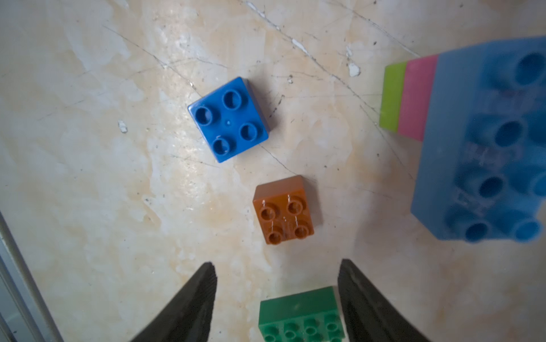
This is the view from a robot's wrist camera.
The dark green brick @ column 301, row 316 lies at roughly 14.6 cm from the camera.
Relative to the camera, the orange brick @ column 284, row 210 sits at a depth of 11.8 cm.
The depth of point column 306, row 283 is 16.2 cm.
The distance from point column 180, row 285 to point column 426, row 36 is 23.7 cm.
From the viewpoint of this photo, the dark blue brick @ column 228, row 120 is 10.1 cm away.
